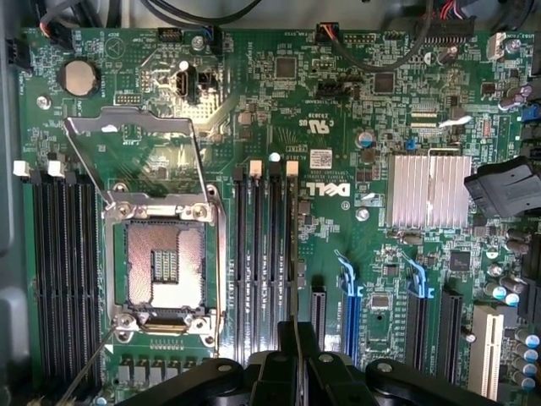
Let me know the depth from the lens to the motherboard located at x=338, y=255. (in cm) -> approximately 20.7 centimeters
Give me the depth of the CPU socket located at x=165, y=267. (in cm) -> approximately 20.9 centimeters
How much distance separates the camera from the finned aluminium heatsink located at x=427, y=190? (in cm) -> approximately 19.1 centimeters
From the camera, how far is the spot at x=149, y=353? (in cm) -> approximately 21.6 centimeters
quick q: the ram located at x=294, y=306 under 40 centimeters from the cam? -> yes
